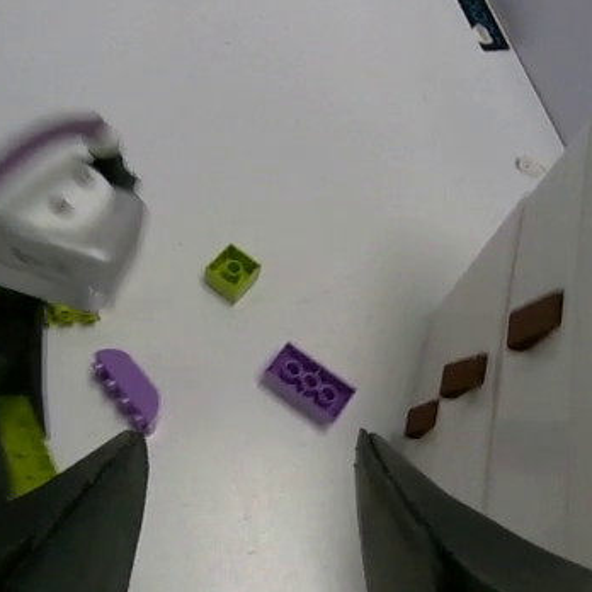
Operator: what's the forward distance to the purple brick at pixel (x=300, y=380) from the fingertips along the approach axis
Measure in meters. Digits only.
Robot: 0.227
Operator: find the forward offset of the green brick at pixel (x=232, y=274) from the fingertips along the approach axis
Measure in meters. Digits only.
Robot: 0.308
Operator: Relative to the gripper, how far over to the left or right is the purple brick at pixel (x=300, y=380) (meters)? Digits only. Positive means right.
Robot: 0.020
Operator: left/right distance from the fingertips to the green brick at pixel (x=232, y=274)
Measure in meters. Digits only. Use signs: + is right.
Robot: -0.033
